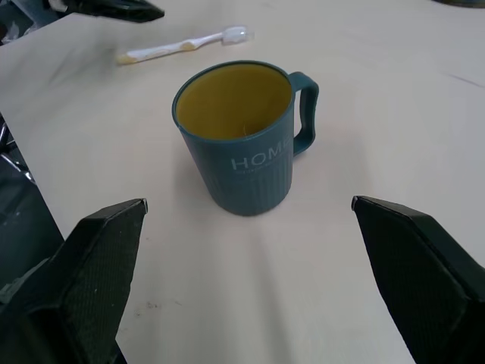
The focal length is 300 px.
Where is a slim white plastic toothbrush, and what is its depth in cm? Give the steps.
Position in the image: (233, 34)
Edge pixels: (116, 57), (247, 32)
Apparent span = √((247 - 116)² + (57 - 32)²) = 133 px
Physical span ≈ 18.3 cm
Distance from the camera = focal length × physical span / apparent span = 300 × 18.3 / 133 = 41.3 cm
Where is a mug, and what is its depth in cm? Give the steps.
Position in the image: (233, 114)
Edge pixels: (226, 63), (288, 190)
Apparent span = √((288 - 226)² + (190 - 63)²) = 141 px
Physical span ≈ 10.6 cm
Distance from the camera = focal length × physical span / apparent span = 300 × 10.6 / 141 = 22.6 cm
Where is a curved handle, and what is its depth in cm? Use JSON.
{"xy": [301, 83], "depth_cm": 20.7}
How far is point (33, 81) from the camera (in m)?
0.41
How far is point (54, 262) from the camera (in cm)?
6.2
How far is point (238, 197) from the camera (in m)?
0.22
